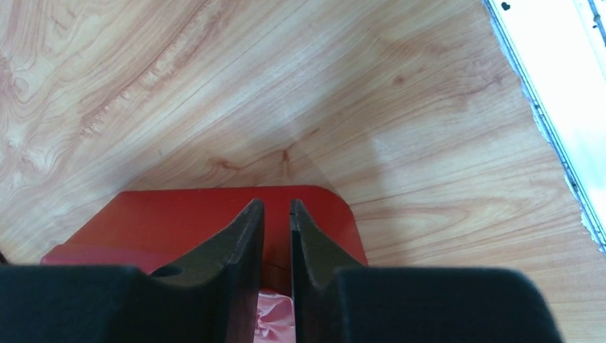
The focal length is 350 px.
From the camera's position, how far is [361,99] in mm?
142

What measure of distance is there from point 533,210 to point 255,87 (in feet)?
0.42

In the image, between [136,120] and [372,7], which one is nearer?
[372,7]

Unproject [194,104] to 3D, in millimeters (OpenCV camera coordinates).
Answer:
(-55, -34, 172)

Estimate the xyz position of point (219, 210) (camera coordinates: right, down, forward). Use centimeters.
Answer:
(-4.5, 2.1, 18.5)

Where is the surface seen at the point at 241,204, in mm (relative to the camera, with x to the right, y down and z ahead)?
(-33, 18, 185)

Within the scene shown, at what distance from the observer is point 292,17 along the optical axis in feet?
0.43

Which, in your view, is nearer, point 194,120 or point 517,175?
point 517,175

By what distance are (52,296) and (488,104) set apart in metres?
0.14

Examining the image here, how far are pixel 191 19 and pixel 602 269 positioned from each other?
20.7 cm

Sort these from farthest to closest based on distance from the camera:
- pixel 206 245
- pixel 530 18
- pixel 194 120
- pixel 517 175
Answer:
pixel 194 120 > pixel 517 175 > pixel 530 18 > pixel 206 245

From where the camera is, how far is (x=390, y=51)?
0.13 m

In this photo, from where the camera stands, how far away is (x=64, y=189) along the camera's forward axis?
0.27 meters

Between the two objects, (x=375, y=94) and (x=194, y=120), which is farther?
(x=194, y=120)

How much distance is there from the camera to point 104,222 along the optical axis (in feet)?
0.68

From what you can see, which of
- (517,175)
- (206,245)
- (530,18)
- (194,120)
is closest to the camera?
(206,245)

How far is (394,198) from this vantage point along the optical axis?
167 mm

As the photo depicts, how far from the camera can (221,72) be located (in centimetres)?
15.5

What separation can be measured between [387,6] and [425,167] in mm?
69

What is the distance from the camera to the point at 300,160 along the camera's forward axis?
172 millimetres

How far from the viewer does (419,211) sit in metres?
0.17

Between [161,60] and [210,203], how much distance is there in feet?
0.26

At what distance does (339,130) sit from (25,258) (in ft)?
1.47
